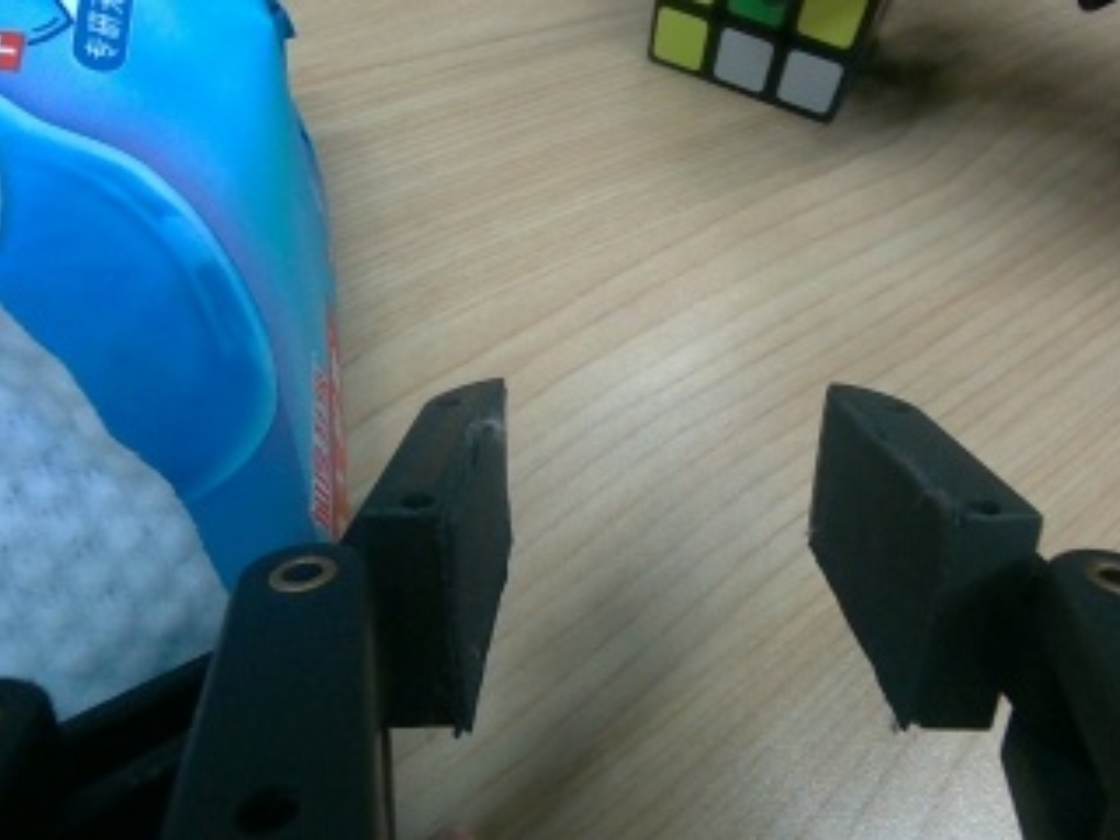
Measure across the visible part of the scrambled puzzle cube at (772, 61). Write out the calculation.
Real span ≈ 5.7 cm
Edge pixels: (656, 61), (862, 61)
Span in pixels = 862 - 656 = 206 px
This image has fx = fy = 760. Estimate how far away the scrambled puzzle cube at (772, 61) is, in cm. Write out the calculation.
Depth = focal length × real span / span in pixels = 760 × 5.7 / 206 = 21.0 cm
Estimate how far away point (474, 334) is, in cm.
16.1
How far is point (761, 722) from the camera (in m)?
0.124
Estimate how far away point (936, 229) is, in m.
0.190
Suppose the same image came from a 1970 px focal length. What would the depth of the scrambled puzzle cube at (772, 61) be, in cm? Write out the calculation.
Depth = focal length × real span / span in pixels = 1970 × 5.7 / 206 = 54.5 cm
